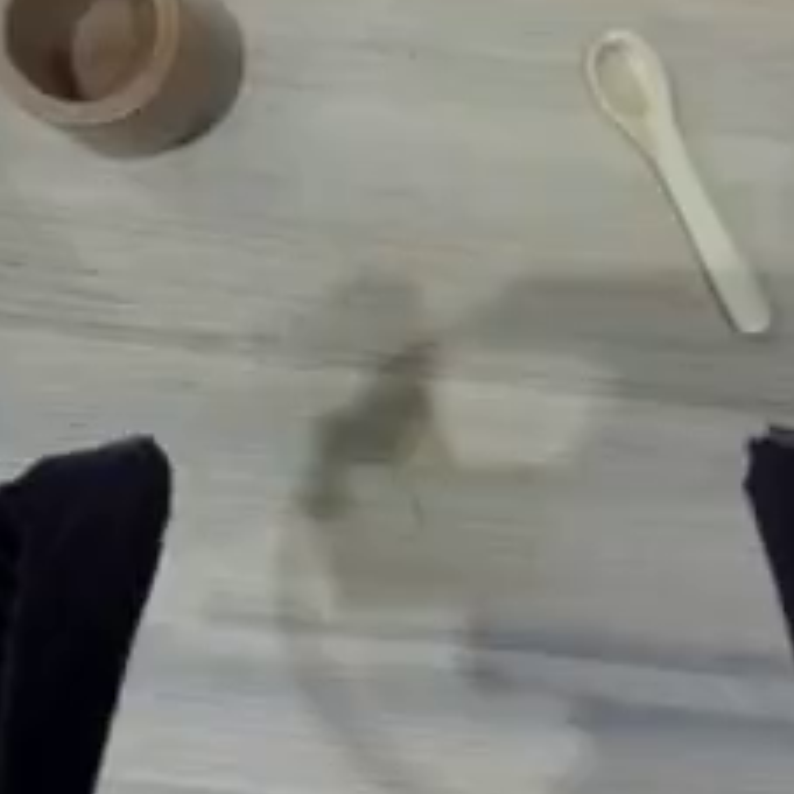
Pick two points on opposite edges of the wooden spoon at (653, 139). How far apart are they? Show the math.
Real size ~ 10.8 cm
Edges: (606, 33), (738, 330)
Size in the image = sqrt((738 - 606)**2 + (330 - 33)**2) = 325 px
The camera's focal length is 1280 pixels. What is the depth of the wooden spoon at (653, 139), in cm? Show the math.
Depth = focal length * real size / size in the image = 1280 * 10.8 / 325 = 42.5 cm
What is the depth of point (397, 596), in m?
0.43
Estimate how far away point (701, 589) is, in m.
0.43
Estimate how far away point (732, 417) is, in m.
0.43
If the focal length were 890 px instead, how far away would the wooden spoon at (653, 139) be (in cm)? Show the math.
Depth = focal length * real size / size in the image = 890 * 10.8 / 325 = 29.6 cm
